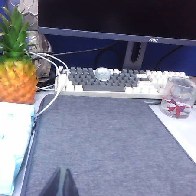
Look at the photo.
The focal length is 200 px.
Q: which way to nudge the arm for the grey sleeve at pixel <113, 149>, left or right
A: right
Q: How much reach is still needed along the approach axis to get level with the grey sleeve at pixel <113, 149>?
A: 7.4 in
